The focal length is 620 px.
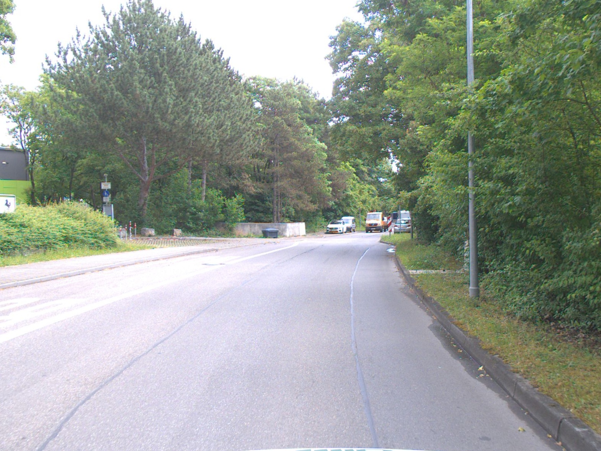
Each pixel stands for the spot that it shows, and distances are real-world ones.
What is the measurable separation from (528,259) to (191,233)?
3590cm

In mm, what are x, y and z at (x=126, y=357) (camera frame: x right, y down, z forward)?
(-1871, 1346, 6686)

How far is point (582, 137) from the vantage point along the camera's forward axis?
7.51 meters

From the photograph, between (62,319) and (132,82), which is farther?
(132,82)

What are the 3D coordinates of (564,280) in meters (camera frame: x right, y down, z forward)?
(3.28, 0.66, 7.64)

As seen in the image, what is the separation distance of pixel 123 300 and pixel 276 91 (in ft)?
148

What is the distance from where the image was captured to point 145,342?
7.54m

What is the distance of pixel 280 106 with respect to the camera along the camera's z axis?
53023 mm

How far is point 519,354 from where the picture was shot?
20.0 feet

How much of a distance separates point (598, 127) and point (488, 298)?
3.70 m

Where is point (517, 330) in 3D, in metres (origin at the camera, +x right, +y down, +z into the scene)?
(2.59, 1.20, 7.33)

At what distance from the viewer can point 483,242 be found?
39.3 feet

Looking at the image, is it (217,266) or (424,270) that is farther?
(217,266)

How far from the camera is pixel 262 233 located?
46094 mm

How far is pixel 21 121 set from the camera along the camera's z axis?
6016cm

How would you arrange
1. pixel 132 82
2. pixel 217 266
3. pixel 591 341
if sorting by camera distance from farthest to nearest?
pixel 132 82 → pixel 217 266 → pixel 591 341

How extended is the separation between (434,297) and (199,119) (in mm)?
26536

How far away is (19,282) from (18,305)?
329cm

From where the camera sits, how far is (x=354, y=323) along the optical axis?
900 cm

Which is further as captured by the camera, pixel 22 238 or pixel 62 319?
pixel 22 238

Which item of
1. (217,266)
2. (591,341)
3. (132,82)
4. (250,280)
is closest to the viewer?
(591,341)

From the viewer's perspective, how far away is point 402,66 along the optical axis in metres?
11.4

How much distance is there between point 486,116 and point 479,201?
344 centimetres
